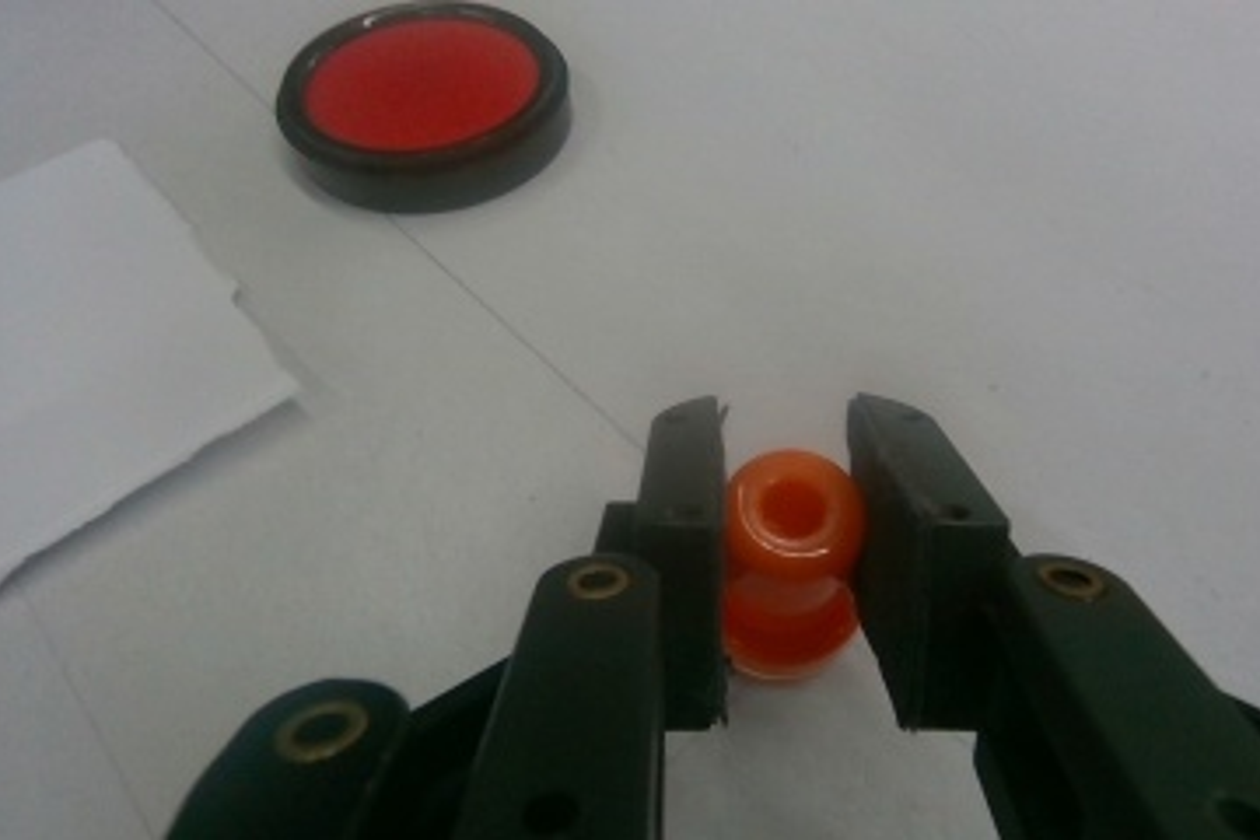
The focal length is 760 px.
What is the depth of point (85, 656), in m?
0.120
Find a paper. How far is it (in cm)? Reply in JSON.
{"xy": [131, 369], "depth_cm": 15.0}
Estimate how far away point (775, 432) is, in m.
0.148
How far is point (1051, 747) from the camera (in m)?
0.061
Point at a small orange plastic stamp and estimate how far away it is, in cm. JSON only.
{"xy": [796, 509], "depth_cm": 9.1}
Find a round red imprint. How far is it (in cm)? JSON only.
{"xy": [425, 82], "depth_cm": 18.6}
